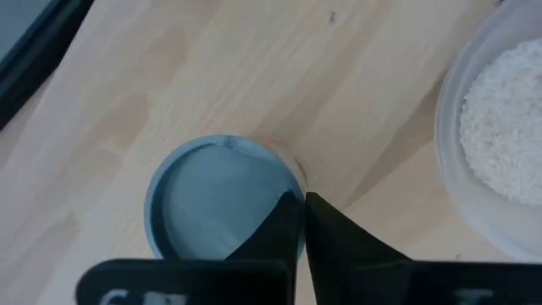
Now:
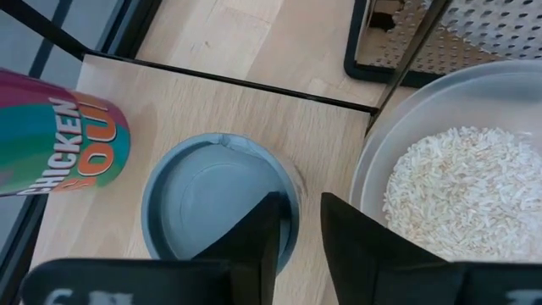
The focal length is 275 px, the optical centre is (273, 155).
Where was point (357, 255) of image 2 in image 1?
on the gripper
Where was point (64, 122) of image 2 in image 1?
out of view
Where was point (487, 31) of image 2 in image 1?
out of view
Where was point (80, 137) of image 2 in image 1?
out of view
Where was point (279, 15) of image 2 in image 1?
out of view
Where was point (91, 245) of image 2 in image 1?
[152, 28]
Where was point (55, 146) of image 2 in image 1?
out of view
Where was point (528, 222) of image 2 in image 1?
out of view
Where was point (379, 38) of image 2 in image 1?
out of view
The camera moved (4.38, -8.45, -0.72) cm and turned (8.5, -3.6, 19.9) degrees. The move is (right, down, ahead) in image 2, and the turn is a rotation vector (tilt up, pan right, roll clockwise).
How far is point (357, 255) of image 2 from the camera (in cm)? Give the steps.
Same point in image 1: it moves with the camera, so can't triangulate
Estimated depth ≈ 6.9 cm
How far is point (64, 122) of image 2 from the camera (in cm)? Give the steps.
Same point in image 1: out of view, so can't triangulate
Estimated depth ≈ 13.6 cm
